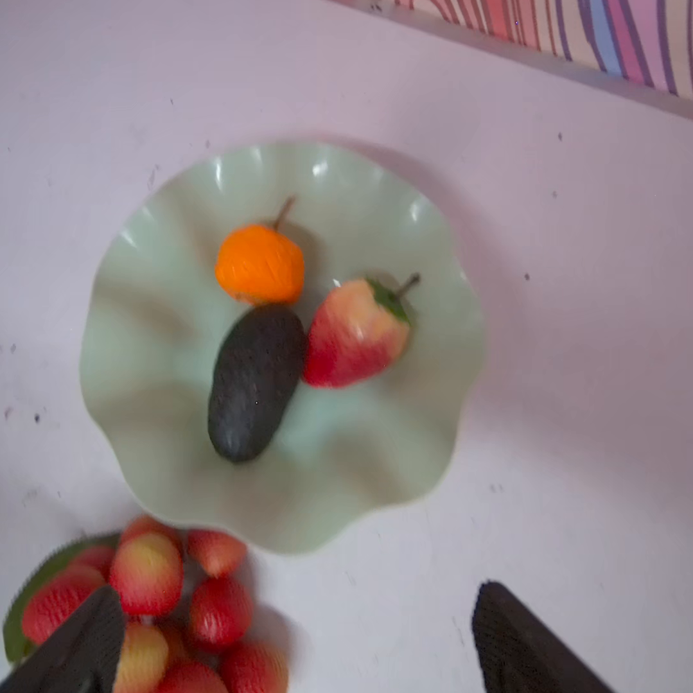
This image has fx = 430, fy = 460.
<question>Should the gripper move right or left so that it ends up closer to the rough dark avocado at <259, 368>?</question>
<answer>Left</answer>
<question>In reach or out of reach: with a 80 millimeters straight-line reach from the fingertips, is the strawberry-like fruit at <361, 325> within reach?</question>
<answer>No</answer>
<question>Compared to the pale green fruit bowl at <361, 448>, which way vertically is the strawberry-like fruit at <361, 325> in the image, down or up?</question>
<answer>Up</answer>
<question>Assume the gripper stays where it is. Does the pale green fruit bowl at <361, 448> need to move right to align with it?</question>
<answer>No</answer>
